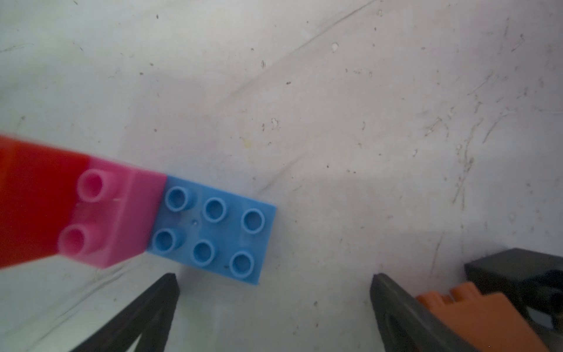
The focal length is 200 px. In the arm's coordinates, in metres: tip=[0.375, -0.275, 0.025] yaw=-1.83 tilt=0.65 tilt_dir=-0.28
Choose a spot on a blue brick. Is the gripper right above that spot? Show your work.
Blue brick: at (215, 240)
Going straight down, the gripper lands at: (276, 283)
Offset right in the picture ≈ -0.024 m
Offset up in the picture ≈ 0.021 m
Picture right, in the arm's axes = (cos(yaw), sin(yaw)) = (cos(-1.83), sin(-1.83)) = (-0.256, -0.967)
Picture up, in the arm's axes = (-sin(yaw), cos(yaw)) = (0.967, -0.256)
Move = offset right × picture right + offset up × picture up = -0.024 × (-0.256, -0.967) + 0.021 × (0.967, -0.256) = (0.026, 0.018) m
Goal = tip + move = (0.375, -0.275) + (0.026, 0.018) = (0.401, -0.257) m
Distance to move = √(0.026² + 0.018²) = 0.032 m
Lined up (within 0.02 m)? 0.032 ≥ 0.02, so no
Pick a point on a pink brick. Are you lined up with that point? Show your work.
Pink brick: at (106, 235)
Going straight down, the gripper lands at: (276, 283)
Offset right in the picture ≈ -0.053 m
Offset up in the picture ≈ 0.026 m
Picture right, in the arm's axes = (cos(yaw), sin(yaw)) = (cos(-1.83), sin(-1.83)) = (-0.256, -0.967)
Picture up, in the arm's axes = (-sin(yaw), cos(yaw)) = (0.967, -0.256)
Move = offset right × picture right + offset up × picture up = -0.053 × (-0.256, -0.967) + 0.026 × (0.967, -0.256) = (0.039, 0.045) m
Goal = tip + move = (0.375, -0.275) + (0.039, 0.045) = (0.414, -0.230) m
Distance to move = √(0.039² + 0.045²) = 0.060 m
Lined up (within 0.02 m)? 0.060 ≥ 0.02, so no
